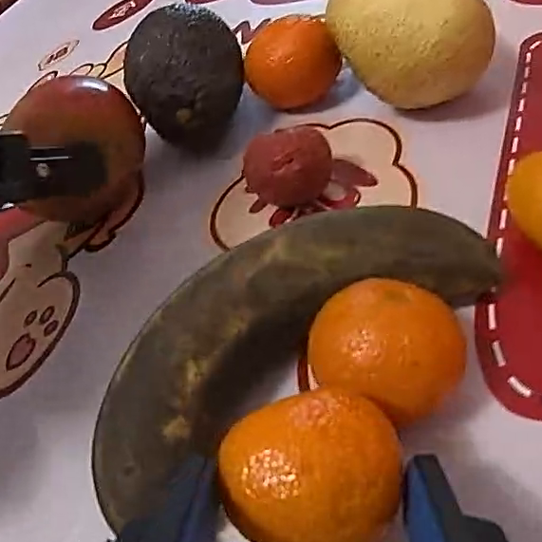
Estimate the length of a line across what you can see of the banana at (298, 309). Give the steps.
True span ≈ 11.8 cm
Edge pixels: (93, 443), (445, 215)
Apparent span = √((445 - 93)² + (443 - 215)²) = 419 px
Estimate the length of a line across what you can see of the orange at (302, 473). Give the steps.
True span ≈ 3.5 cm
Edge pixels: (219, 473), (401, 473)
Apparent span = 401 - 219 = 182 px
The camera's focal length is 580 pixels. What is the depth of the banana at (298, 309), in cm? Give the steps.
Distance from the camera = focal length × true span / apparent span = 580 × 11.8 / 419 = 16.3 cm
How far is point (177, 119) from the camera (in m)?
0.23
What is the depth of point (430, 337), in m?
0.14
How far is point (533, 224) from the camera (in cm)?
16.1
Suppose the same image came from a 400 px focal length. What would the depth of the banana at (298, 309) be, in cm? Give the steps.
Distance from the camera = focal length × true span / apparent span = 400 × 11.8 / 419 = 11.3 cm
